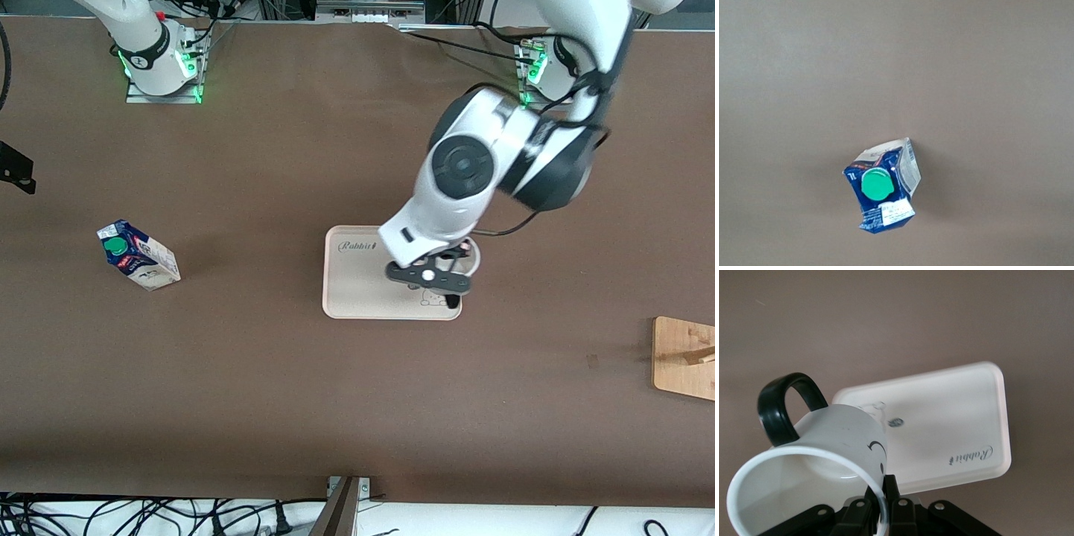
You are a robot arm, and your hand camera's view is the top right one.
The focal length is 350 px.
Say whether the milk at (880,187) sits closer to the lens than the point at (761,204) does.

yep

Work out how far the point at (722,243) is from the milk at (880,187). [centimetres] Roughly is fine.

38

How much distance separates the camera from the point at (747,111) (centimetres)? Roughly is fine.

59

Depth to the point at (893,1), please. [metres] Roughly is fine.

0.55

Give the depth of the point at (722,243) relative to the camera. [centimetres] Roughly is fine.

61

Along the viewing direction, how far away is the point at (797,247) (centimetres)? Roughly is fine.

60

